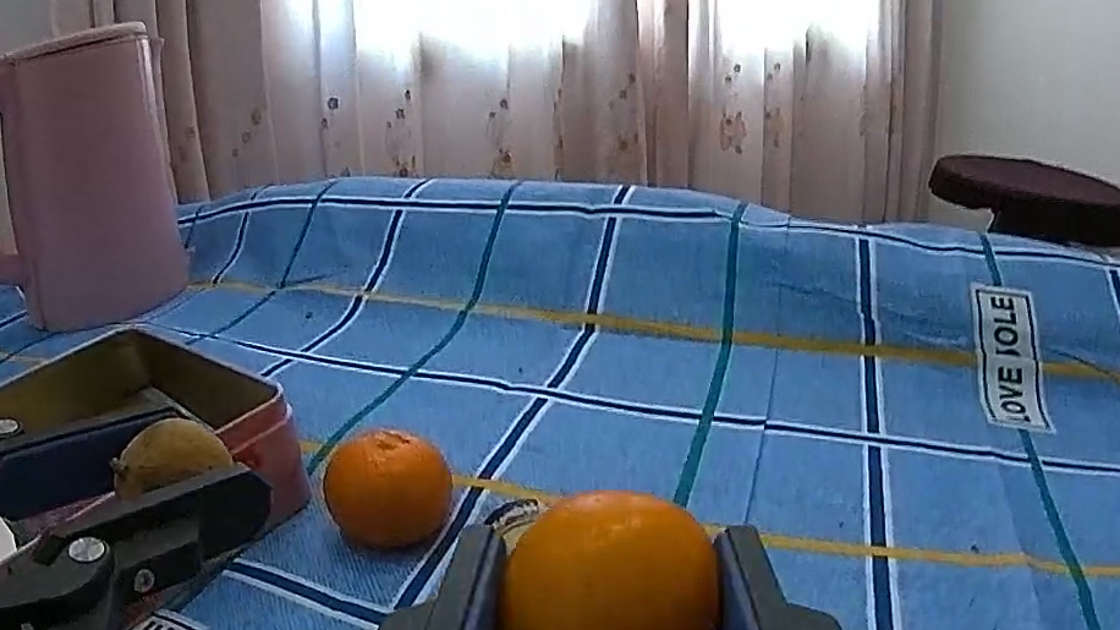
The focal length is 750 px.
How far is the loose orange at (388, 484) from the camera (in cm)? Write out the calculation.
Real size ≈ 4.4 cm
Opposite edges: (388, 429), (388, 552)
Apparent size = 552 - 429 = 123 px
Depth = focal length × real size / apparent size = 750 × 4.4 / 123 = 26.8 cm
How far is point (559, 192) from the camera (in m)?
0.49
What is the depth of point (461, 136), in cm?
133.0
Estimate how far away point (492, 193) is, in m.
0.50
